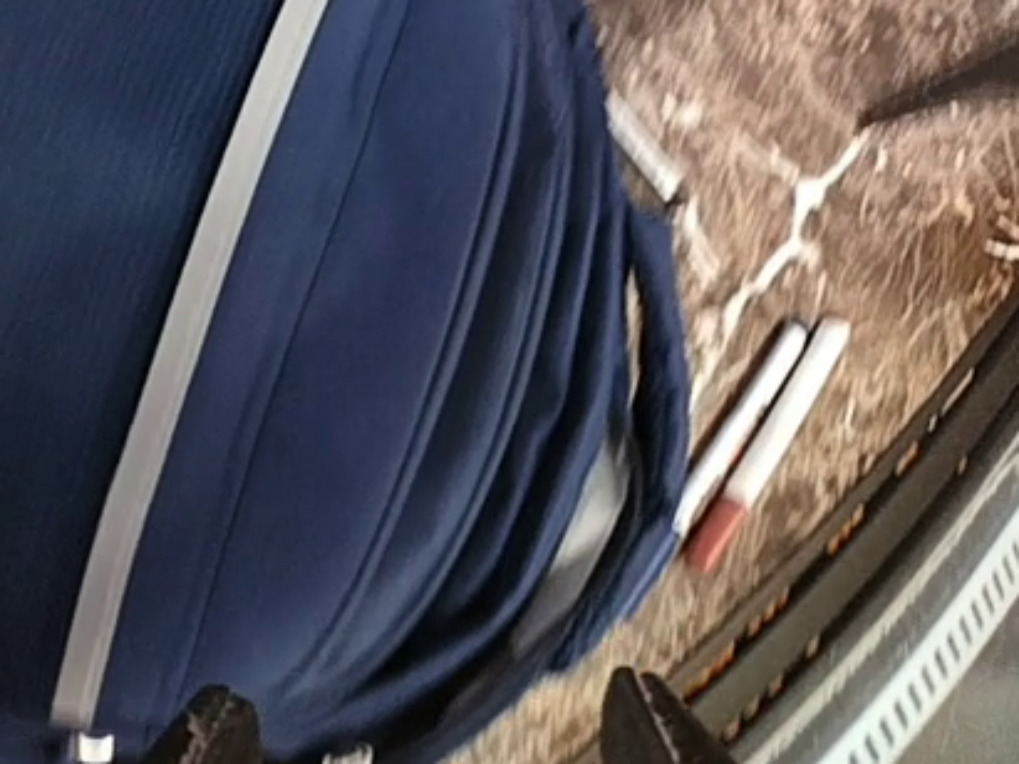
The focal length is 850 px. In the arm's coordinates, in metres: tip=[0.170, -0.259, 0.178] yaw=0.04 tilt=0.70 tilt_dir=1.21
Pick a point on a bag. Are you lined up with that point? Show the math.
Bag: pixel (145, 246)
Going straight down, the gripper lands at: (306, 607)
Offset right in the image ≈ -0.035 m
Offset up in the image ≈ 0.076 m
Image right, in the arm's axes = (cos(yaw), sin(yaw)) = (cos(0.04), sin(0.04)) = (0.999, 0.040)
Image up, in the arm's axes = (-sin(yaw), cos(yaw)) = (-0.040, 0.999)
Move = offset right × image right + offset up × image up = -0.035 × (0.999, 0.040) + 0.076 × (-0.040, 0.999) = (-0.038, 0.075) m
New position = tip + move = (0.170, -0.259) + (-0.038, 0.075) = (0.132, -0.184) m
Distance to move = √((-0.038)² + 0.075²) = 0.084 m
Lined up (within 0.02 m)? 0.084 ≥ 0.02, so no
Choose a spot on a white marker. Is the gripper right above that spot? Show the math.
White marker: pixel (789, 413)
Going straight down, the gripper lands at: (306, 607)
Offset right in the image ≈ 0.199 m
Offset up in the image ≈ 0.042 m
Image right, in the arm's axes = (cos(yaw), sin(yaw)) = (cos(0.04), sin(0.04)) = (0.999, 0.040)
Image up, in the arm's axes = (-sin(yaw), cos(yaw)) = (-0.040, 0.999)
Move = offset right × image right + offset up × image up = 0.199 × (0.999, 0.040) + 0.042 × (-0.040, 0.999) = (0.197, 0.050) m
New position = tip + move = (0.170, -0.259) + (0.197, 0.050) = (0.367, -0.209) m
Distance to move = √(0.197² + 0.050²) = 0.203 m
Lined up (within 0.02 m)? 0.203 ≥ 0.02, so no
